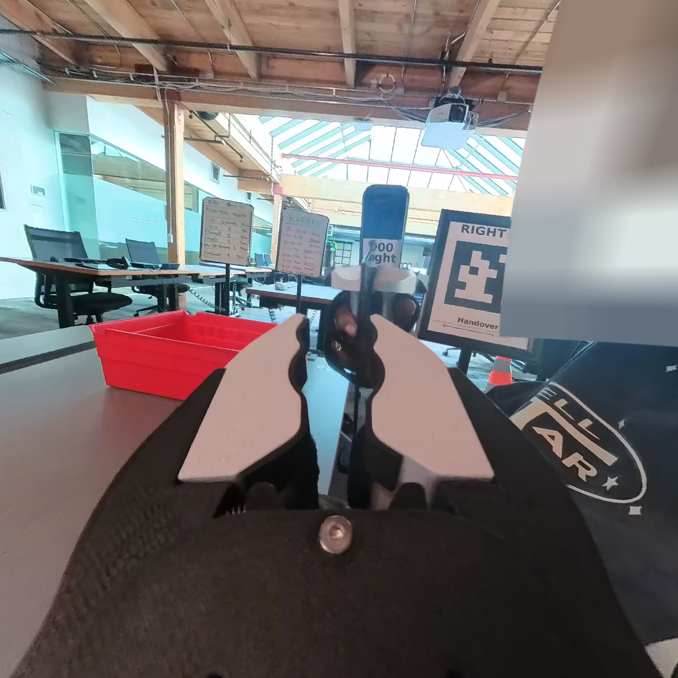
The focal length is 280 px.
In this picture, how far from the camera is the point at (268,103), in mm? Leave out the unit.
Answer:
3813
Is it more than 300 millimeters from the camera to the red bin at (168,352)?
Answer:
Yes.
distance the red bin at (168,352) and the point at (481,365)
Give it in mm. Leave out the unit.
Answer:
3659
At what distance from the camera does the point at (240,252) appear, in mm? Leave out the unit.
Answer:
1531
